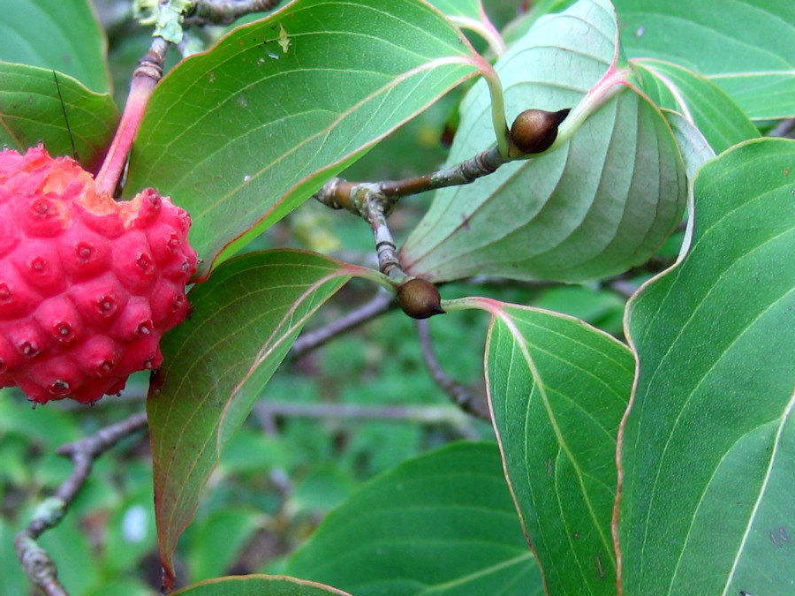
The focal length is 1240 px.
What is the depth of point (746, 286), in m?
0.106
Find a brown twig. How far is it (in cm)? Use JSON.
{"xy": [58, 512], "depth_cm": 15.4}
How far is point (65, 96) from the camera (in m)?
0.117
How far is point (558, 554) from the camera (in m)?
0.111
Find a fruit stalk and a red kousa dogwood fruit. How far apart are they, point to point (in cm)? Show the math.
Fruit stalk: at (132, 116), depth ~ 11.3 cm
Red kousa dogwood fruit: at (55, 275), depth ~ 10.7 cm
Difference across the image ~ 1.6 cm
Depth difference = 11.3 - 10.7 = 0.6 cm
Total distance = sqrt(difference across the image**2 + depth difference**2) = sqrt(1.6**2 + 0.6**2) = 1.7 cm
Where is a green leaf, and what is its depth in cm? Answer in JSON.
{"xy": [564, 458], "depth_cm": 11.2}
